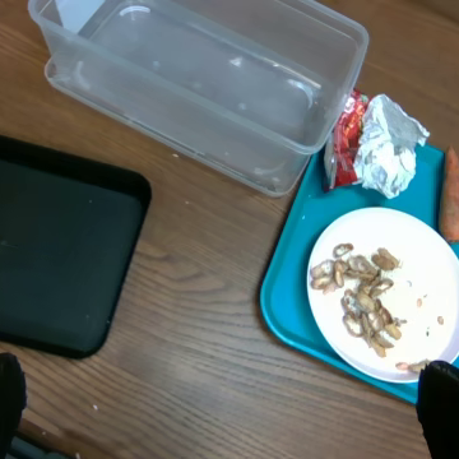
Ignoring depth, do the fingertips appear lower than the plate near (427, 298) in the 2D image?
yes

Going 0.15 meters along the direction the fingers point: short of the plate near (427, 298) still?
yes

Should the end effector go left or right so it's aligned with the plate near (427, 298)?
right

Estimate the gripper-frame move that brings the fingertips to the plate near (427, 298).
right: 0.224 meters; down: 0.193 meters; forward: 0.301 meters

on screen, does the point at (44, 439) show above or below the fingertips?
below

